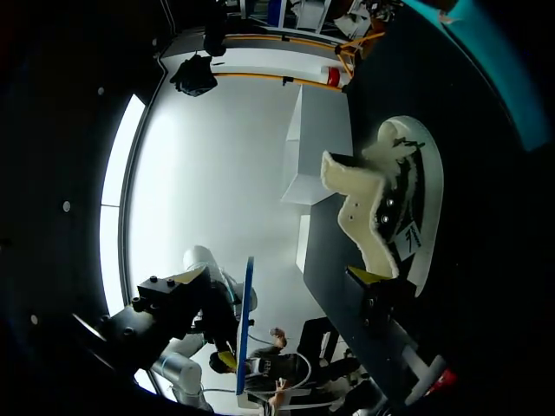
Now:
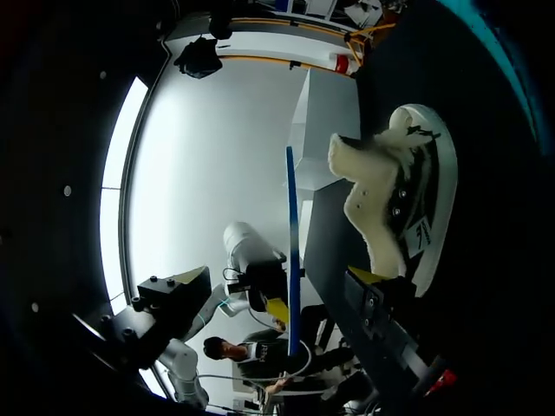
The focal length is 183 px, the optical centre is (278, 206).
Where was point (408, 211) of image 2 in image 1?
[396, 217]
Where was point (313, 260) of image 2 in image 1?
[312, 270]
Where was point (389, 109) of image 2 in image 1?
[378, 122]
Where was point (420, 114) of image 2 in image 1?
[405, 126]
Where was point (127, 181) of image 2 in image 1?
[126, 197]
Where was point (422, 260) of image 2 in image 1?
[414, 262]
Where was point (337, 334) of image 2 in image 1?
[342, 347]
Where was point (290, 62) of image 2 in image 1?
[283, 78]
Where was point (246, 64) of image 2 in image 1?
[240, 81]
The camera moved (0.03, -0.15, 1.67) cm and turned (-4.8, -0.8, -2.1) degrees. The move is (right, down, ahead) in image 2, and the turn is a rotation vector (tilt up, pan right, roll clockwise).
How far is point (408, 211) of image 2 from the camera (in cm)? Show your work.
Same point in image 1: (396, 217)
Lens distortion: too large to triangulate
Estimated depth: about 14.0 cm
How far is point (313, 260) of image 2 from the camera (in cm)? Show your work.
Same point in image 1: (312, 270)
Lens distortion: small
Corrected for the turn = (312, 270) rotated by (4.8, 0.8, 2.1) degrees = (312, 255)
Disparity in y = 255 - 260 = -5 px, too small to triangulate
Estimated depth: about 65.2 cm
